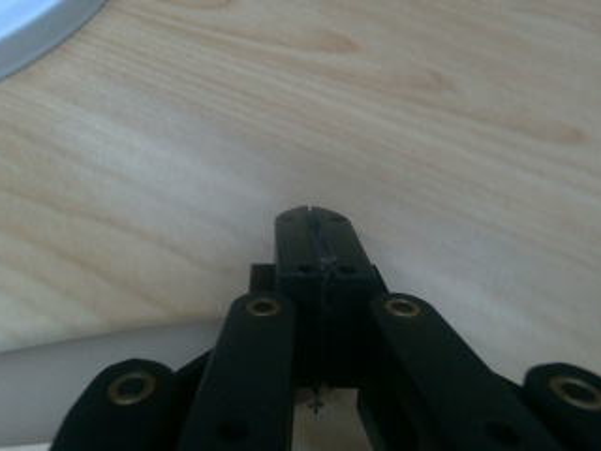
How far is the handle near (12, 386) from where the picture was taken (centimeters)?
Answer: 7.7 cm
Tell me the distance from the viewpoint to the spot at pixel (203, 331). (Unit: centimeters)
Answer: 8.9 cm
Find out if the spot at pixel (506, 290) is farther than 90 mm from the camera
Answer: yes
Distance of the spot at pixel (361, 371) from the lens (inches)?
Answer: 3.1 in
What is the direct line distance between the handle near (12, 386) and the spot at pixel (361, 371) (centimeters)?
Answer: 6.9 cm
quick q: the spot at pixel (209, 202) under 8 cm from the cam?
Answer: no
